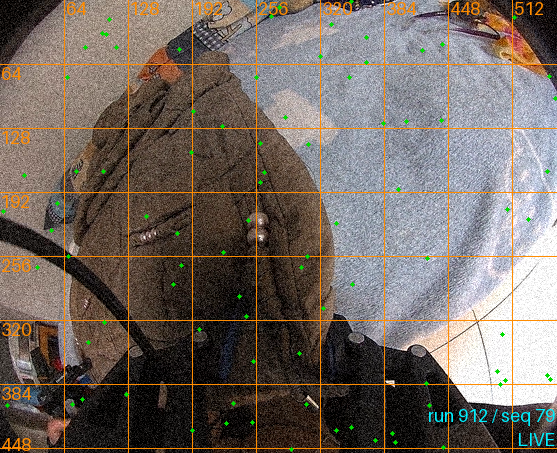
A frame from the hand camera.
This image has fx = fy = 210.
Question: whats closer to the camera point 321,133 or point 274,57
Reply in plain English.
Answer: Point 321,133 is closer to the camera.

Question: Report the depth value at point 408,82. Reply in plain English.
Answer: I'd estimate 0.125m.

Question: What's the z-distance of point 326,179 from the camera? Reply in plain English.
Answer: 0.140m or so.

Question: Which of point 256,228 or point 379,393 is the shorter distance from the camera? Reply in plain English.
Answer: Point 379,393 sits closer.

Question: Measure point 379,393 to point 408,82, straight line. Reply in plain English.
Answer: approx 0.222m

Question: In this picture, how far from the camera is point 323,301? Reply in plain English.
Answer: 0.088m from the camera.

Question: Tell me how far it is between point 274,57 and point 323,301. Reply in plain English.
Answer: Just about 0.366m.

